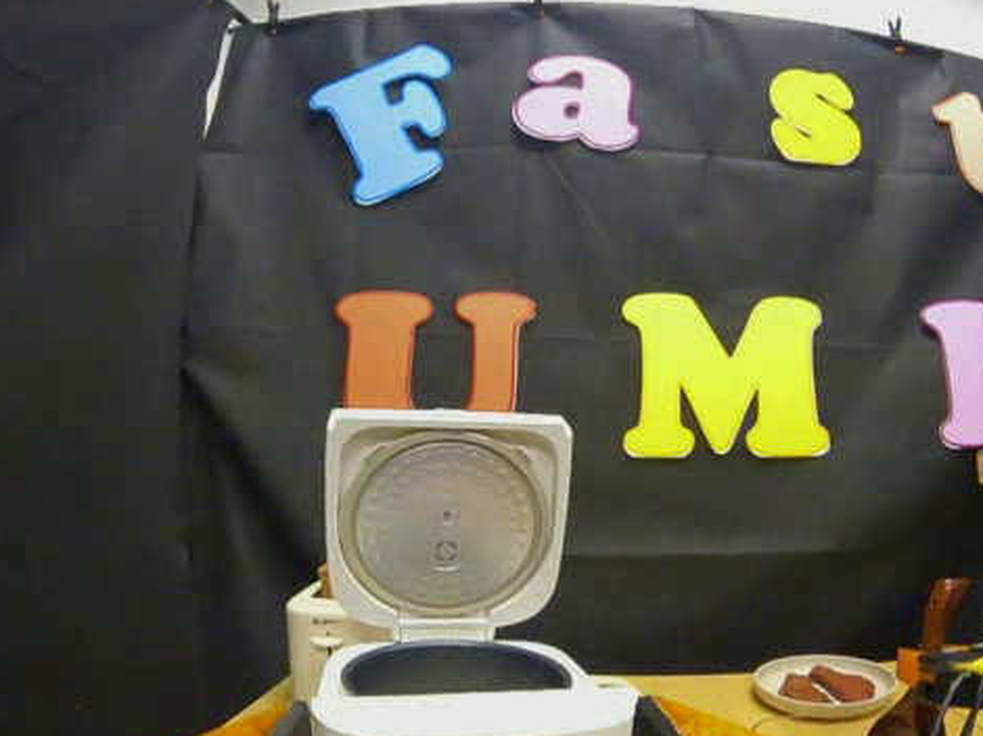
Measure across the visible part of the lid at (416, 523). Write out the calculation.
Real size ≈ 22.6 cm
Endpoints: (327, 523), (563, 523)
Size in the image = 563 − 327 = 236 px
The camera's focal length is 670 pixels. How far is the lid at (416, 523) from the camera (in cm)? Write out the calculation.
Depth = focal length × real size / size in the image = 670 × 22.6 / 236 = 64.2 cm
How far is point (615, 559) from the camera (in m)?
1.03
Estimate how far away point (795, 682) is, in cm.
78.3
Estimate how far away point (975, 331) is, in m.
0.98
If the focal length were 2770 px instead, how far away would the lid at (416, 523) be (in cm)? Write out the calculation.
Depth = focal length × real size / size in the image = 2770 × 22.6 / 236 = 265.3 cm
